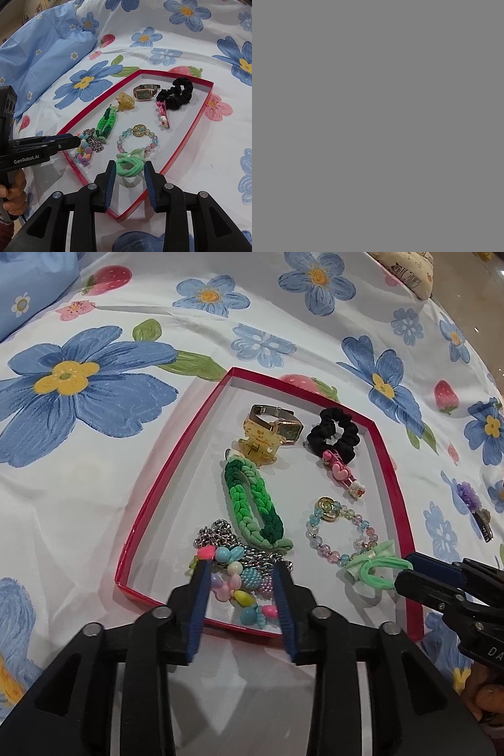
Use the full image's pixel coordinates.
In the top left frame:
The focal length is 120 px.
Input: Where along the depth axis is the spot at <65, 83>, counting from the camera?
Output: approximately 457 millimetres
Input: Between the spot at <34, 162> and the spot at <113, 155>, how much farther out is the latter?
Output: approximately 79 millimetres
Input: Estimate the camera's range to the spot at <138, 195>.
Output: approximately 127 millimetres
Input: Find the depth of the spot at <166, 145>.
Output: approximately 166 millimetres
